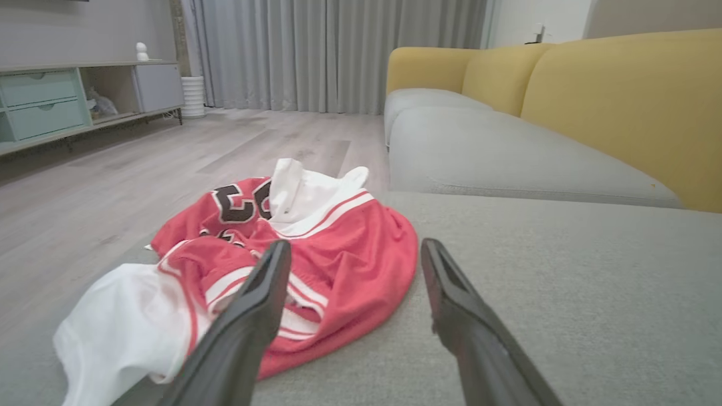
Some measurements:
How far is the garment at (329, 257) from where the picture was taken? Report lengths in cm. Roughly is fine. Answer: 27
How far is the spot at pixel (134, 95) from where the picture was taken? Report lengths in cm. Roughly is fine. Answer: 225
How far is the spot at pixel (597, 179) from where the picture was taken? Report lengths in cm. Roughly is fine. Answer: 69
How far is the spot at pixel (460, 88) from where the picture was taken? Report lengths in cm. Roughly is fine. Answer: 274
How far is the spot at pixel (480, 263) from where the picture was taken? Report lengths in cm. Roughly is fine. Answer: 30
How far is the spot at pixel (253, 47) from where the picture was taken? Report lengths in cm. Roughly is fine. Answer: 354
